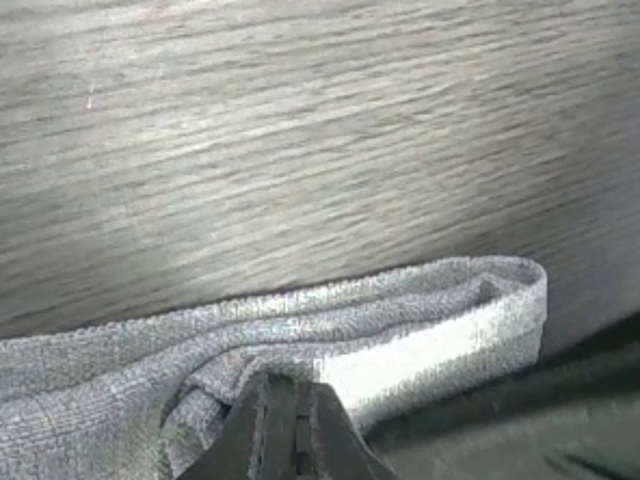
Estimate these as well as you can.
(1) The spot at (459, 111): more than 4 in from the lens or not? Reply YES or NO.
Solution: YES
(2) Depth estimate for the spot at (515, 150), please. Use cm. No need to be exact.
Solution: 18 cm
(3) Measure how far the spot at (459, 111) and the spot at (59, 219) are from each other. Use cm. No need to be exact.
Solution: 8 cm
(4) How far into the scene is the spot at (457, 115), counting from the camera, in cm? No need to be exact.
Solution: 16 cm
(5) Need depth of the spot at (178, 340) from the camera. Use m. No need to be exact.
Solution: 0.14 m
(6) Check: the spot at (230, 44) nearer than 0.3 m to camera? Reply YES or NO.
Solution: YES
